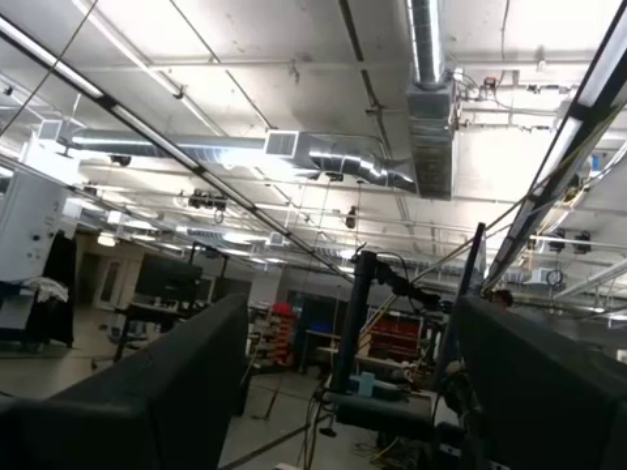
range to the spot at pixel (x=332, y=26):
236 cm.
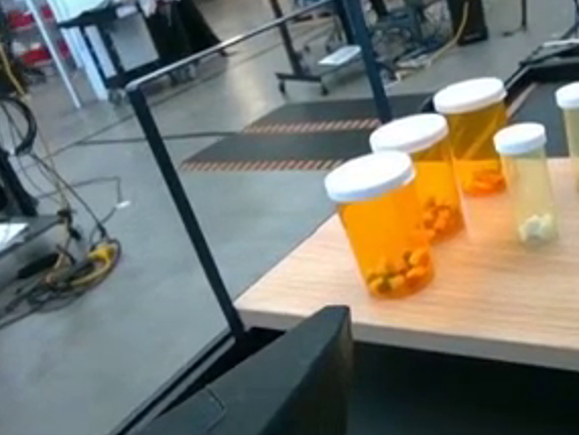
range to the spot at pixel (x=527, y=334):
28 cm.
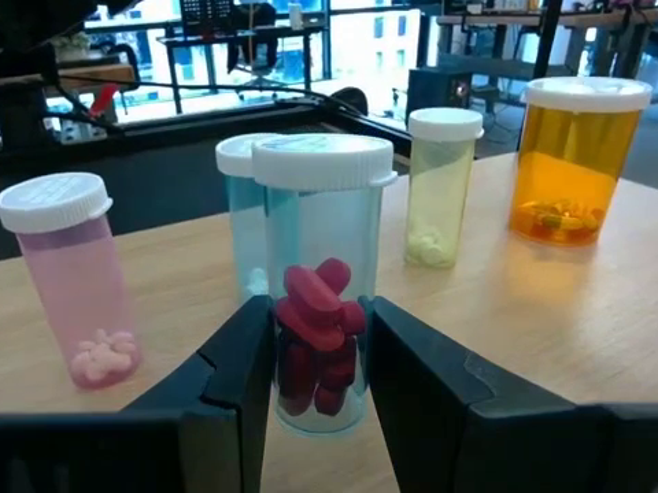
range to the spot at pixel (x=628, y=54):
274 cm.
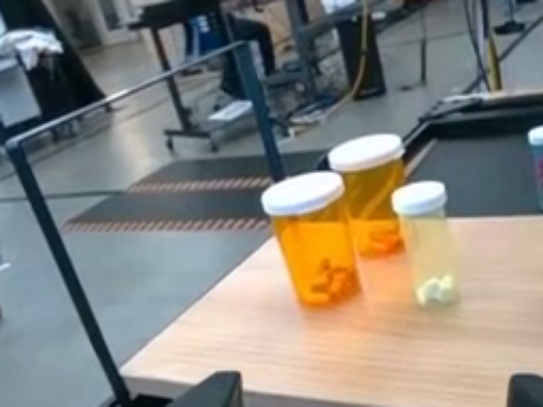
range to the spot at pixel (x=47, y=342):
207 cm.
